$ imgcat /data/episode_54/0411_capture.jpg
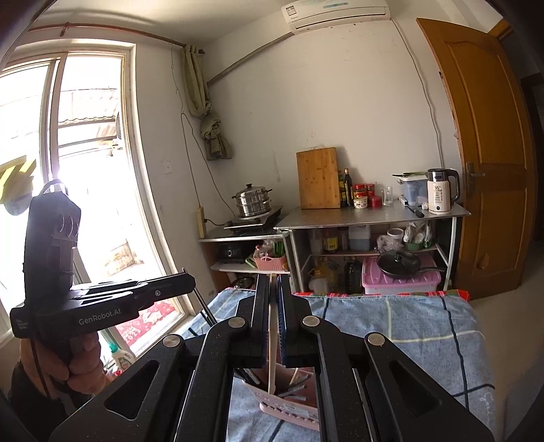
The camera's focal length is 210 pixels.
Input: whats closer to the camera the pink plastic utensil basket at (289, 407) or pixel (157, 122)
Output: pink plastic utensil basket at (289, 407)
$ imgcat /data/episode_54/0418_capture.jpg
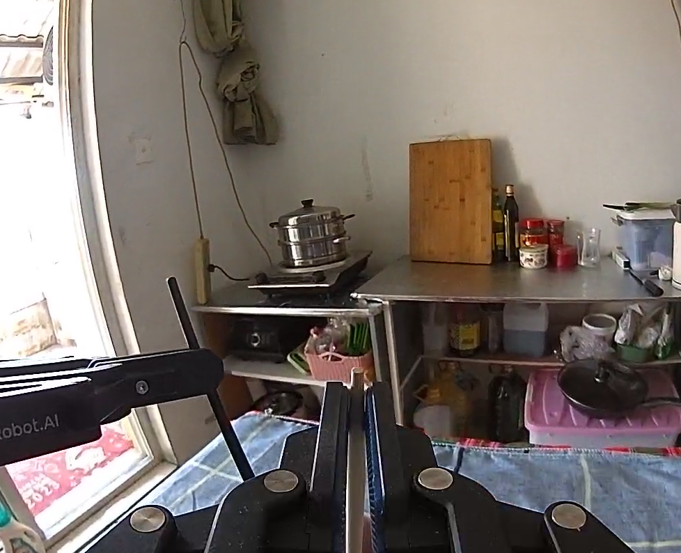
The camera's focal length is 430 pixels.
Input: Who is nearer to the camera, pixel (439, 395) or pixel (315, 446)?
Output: pixel (315, 446)
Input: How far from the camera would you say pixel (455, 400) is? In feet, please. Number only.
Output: 5.0
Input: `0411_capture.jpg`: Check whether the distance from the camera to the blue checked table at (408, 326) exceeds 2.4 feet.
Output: No.
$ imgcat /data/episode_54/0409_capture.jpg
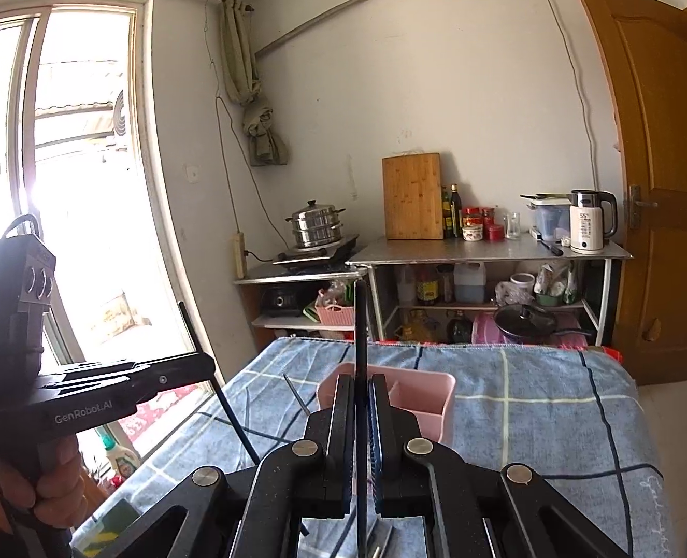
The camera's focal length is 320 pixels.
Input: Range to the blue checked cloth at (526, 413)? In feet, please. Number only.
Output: 1.3
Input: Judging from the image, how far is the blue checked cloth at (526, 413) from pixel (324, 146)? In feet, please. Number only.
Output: 5.5
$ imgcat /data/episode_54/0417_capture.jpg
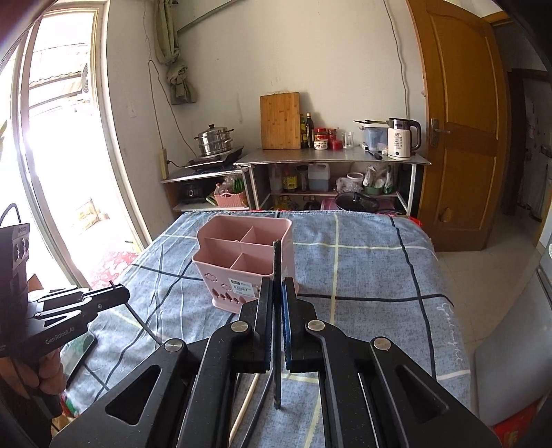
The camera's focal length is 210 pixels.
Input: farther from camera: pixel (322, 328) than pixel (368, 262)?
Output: No.
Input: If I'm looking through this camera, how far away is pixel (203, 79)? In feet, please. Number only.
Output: 4.6
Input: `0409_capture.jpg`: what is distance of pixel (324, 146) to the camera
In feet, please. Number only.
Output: 5.7
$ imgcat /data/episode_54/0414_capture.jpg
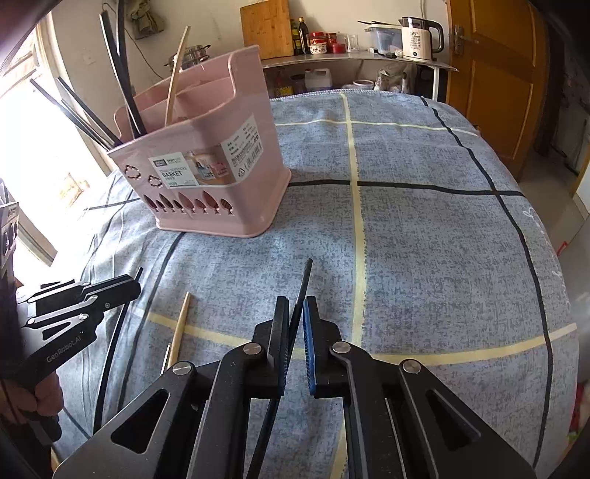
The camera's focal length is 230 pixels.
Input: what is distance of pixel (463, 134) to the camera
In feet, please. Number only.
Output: 0.8
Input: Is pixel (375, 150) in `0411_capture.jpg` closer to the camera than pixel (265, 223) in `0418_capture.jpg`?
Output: Yes.
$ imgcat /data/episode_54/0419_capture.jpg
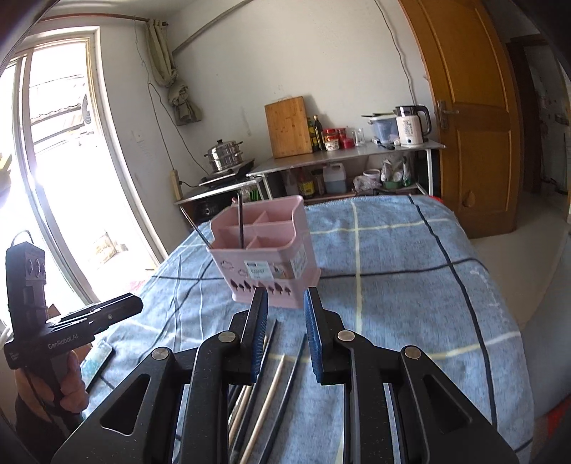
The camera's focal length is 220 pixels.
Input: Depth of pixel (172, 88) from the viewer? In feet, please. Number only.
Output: 4.5
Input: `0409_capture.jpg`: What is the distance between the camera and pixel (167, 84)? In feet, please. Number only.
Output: 3.8
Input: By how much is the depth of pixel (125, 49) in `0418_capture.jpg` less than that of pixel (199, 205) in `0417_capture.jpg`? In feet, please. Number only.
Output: 1.1
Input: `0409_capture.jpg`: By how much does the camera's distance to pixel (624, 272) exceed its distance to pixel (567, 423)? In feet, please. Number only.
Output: 2.0
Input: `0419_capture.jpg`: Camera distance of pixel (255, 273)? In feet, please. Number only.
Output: 1.0
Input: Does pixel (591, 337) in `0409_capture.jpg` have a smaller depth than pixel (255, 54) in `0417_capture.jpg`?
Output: Yes.
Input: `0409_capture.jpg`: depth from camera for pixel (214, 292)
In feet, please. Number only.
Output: 5.0
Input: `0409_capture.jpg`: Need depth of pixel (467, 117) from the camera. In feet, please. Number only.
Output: 4.5
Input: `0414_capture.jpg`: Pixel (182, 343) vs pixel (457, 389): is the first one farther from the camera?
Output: Yes.
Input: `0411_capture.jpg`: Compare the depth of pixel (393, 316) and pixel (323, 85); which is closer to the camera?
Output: pixel (393, 316)
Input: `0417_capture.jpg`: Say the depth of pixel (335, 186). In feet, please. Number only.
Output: 5.1
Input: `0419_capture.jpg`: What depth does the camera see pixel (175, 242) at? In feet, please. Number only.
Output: 5.0
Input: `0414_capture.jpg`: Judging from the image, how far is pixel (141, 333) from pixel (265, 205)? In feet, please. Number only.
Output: 0.5
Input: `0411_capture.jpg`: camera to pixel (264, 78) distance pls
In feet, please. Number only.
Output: 4.6
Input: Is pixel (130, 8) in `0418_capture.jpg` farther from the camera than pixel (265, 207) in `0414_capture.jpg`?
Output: Yes.
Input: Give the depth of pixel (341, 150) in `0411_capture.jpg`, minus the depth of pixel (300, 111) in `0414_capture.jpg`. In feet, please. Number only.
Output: 3.5
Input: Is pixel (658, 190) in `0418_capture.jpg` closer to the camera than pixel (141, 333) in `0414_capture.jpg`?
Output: No.
